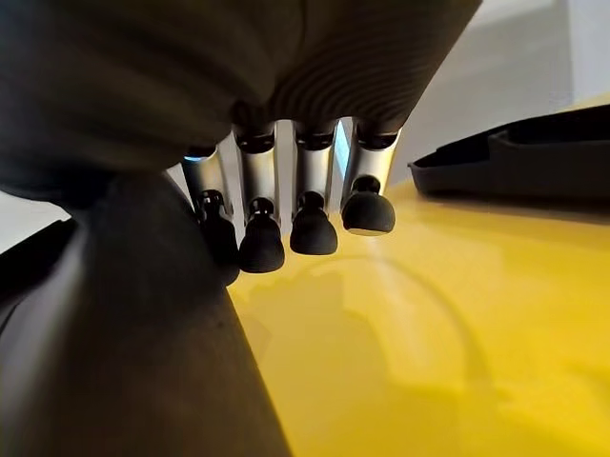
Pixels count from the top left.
Prompt: does the spot at x=153, y=202 exceed 1.9 inches in distance from the camera
True or false?
Response: True.

Prompt: From where the camera stands, is the spot at x=379, y=410 or the spot at x=275, y=51 closer?
Response: spot at x=275, y=51

Prompt: The spot at x=324, y=105 is less than 1.7 inches from camera, true? True or false?
Response: False.

Prompt: When you look at this photo, can you tell me which of the two, the spot at x=159, y=172 or the spot at x=214, y=165, is positioned farther away from the camera that took it?
Response: spot at x=214, y=165

Prompt: What's the range from the camera to the spot at x=200, y=150 (inches)? Leave out the unit.
Response: 3.7

